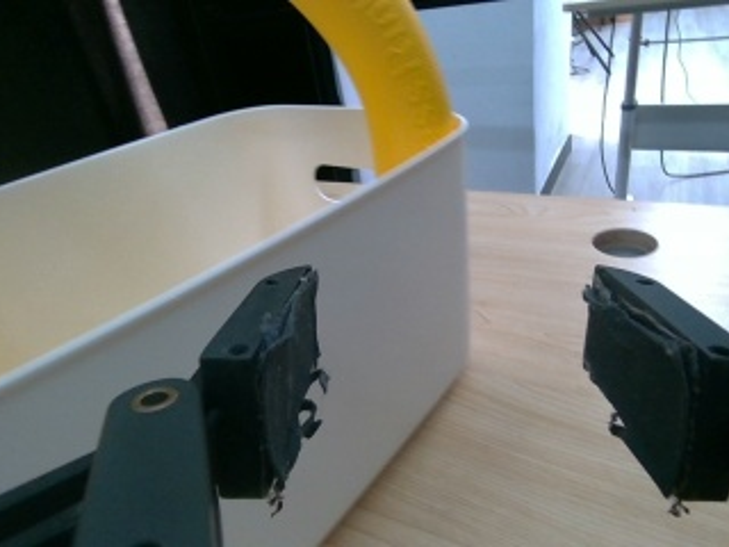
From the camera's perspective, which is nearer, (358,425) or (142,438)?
(142,438)

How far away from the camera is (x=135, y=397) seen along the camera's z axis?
2.70 inches

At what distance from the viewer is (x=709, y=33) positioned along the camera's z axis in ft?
10.359

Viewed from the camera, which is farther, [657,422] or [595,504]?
[595,504]

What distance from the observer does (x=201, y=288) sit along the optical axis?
0.140 meters

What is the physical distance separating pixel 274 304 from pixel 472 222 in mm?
395

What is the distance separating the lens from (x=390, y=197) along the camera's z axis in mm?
194

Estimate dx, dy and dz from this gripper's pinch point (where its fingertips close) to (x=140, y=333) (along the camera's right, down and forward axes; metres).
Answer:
(-0.076, 0.009, 0.021)

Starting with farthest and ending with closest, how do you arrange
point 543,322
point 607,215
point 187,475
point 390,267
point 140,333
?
point 607,215
point 543,322
point 390,267
point 140,333
point 187,475

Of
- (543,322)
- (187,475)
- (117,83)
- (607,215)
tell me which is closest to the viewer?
(187,475)

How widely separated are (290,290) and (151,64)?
1510mm

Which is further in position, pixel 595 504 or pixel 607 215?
pixel 607 215

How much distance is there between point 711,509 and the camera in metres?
0.197

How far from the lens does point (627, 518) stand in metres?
0.202

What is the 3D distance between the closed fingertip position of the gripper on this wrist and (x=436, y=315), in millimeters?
139

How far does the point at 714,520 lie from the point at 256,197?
0.304m

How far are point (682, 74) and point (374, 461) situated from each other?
3.238m

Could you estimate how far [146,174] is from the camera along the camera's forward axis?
0.961 feet

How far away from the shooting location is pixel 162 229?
0.999 feet

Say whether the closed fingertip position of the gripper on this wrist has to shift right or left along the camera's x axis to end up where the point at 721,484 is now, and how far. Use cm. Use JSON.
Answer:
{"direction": "right", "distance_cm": 3.3}

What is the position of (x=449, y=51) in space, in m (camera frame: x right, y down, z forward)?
(0.272, -0.705, 1.547)

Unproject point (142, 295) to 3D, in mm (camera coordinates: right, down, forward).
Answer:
(-130, 13, 305)

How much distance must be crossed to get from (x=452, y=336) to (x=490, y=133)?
1.511m

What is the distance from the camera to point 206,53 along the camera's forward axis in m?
1.373

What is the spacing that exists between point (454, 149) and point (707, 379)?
0.572 feet

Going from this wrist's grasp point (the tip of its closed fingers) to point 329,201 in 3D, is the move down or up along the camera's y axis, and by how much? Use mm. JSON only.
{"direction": "up", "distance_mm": 53}

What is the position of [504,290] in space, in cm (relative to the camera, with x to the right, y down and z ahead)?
(10.4, 1.3, 35.8)
